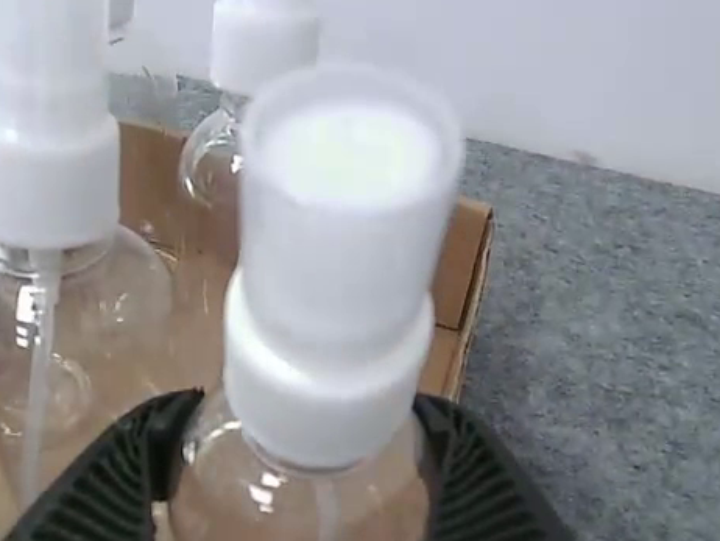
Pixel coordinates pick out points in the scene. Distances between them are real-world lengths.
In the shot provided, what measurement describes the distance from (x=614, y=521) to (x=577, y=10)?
0.788ft

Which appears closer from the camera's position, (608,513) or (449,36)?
(608,513)

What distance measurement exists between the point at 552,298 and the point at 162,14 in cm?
28.3

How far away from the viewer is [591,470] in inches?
9.61

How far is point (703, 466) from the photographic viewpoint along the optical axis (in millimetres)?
249

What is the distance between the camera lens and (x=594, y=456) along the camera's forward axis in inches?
9.78

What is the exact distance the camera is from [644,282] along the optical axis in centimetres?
32.0

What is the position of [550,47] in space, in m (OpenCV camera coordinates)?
(0.097, -0.114, 0.364)

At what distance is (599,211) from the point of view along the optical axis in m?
0.355

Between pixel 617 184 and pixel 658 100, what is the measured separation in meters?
0.046

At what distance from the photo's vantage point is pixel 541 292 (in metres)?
0.310

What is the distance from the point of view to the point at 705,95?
359 millimetres

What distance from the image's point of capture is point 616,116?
37.8 cm

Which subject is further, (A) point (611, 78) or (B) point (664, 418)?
(A) point (611, 78)

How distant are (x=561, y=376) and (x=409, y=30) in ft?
0.675

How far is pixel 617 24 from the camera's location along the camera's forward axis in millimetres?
347

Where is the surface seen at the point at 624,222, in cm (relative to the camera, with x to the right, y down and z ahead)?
(12.9, -2.4, 35.1)

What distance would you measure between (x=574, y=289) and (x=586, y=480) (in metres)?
0.097

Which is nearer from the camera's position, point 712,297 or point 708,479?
point 708,479

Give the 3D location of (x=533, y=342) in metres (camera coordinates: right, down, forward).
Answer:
(0.070, 0.029, 0.286)

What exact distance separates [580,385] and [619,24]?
0.604 ft
